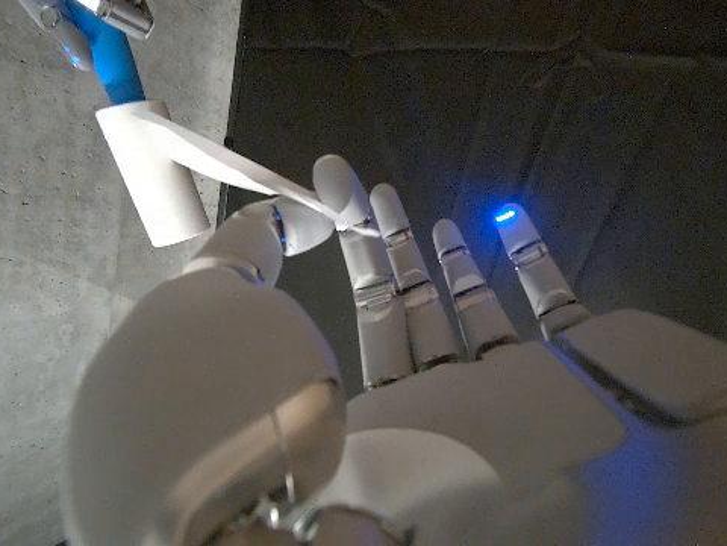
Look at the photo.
- How far does the camera sit from the point @ (x=149, y=167) (millimetres)? No need to be exact.
- Roughly 264 mm.
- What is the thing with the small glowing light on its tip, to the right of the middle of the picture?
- A robotic finger
- How far apart are the spot at (x=0, y=422) and the spot at (x=24, y=405) in real space, point to point (millimetres)? No need to be exact.
- Around 47 mm.
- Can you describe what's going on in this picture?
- A light grey robotic hand with jointed fingers is pinching the thin end of a white object that has a cylinder at its other end. A blue piece sticks out of the top of the cylinder, with part of another robotic hand beside it. The background is a mottled grey surface on the left and a dark, creased cloth-like surface on the right.
- How much distance lies between the point @ (x=149, y=167) and the spot at (x=308, y=81), point to point (millimetres)? No need to be exact.
- About 519 mm.
